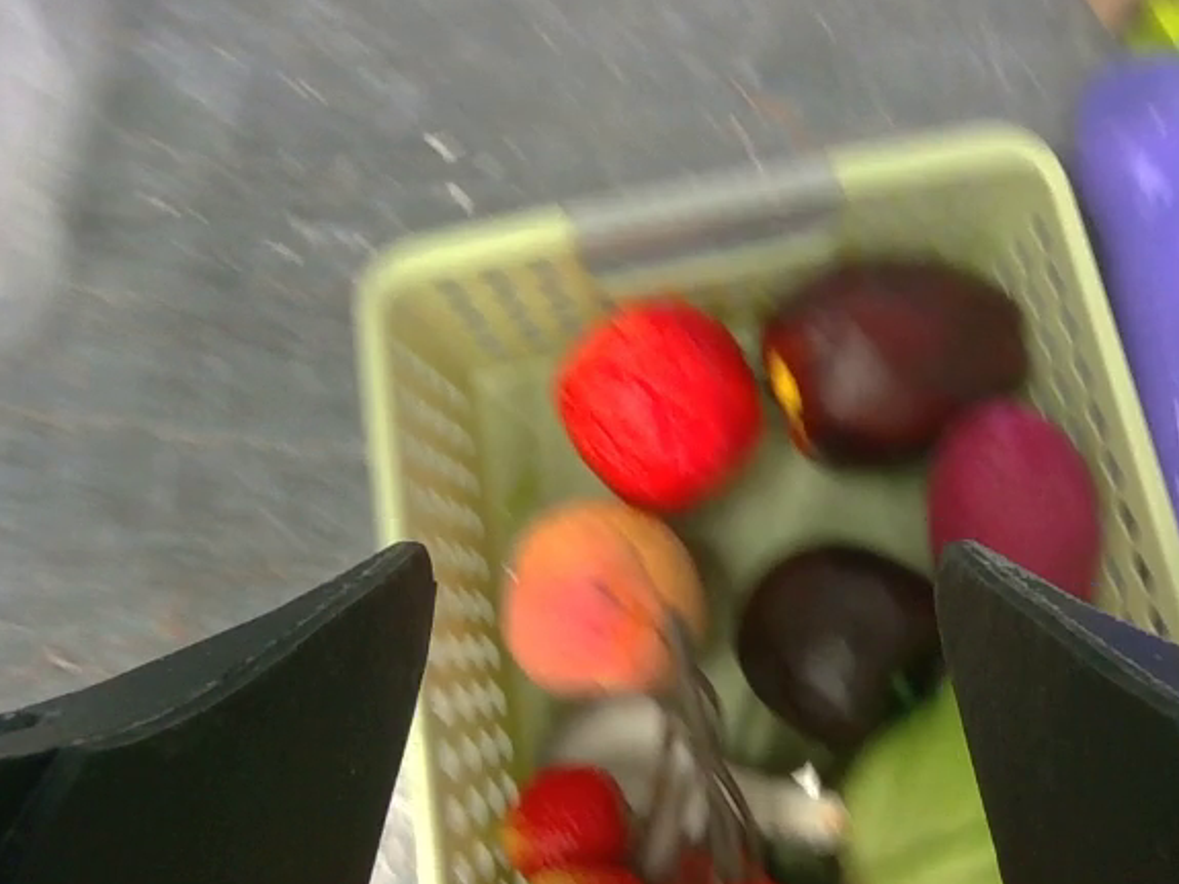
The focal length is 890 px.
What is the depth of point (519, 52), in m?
0.370
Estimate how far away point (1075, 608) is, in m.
0.111
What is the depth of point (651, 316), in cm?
27.4
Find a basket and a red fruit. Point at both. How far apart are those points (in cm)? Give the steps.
Basket: pixel (482, 292), depth ≈ 27.7 cm
Red fruit: pixel (657, 384), depth ≈ 27.0 cm
Offset in the image plane ≈ 6.2 cm
Depth offset = 27.7 - 27.0 = 0.7 cm
Straight-line distance = √(offset in the image plane² + depth offset²) = √(6.2² + 0.7²) = 6.2 cm
